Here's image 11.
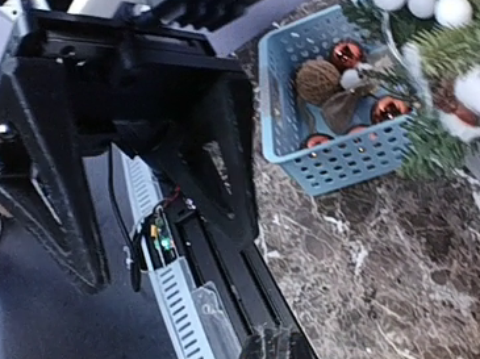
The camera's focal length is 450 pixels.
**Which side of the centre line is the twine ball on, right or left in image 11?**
right

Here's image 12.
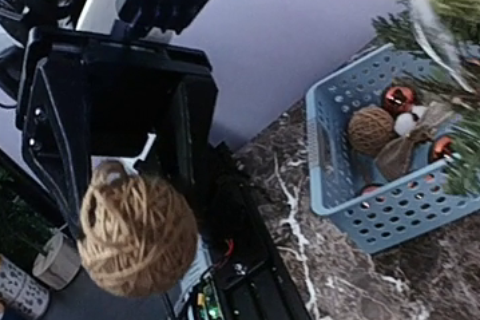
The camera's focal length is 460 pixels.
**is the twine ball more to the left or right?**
left

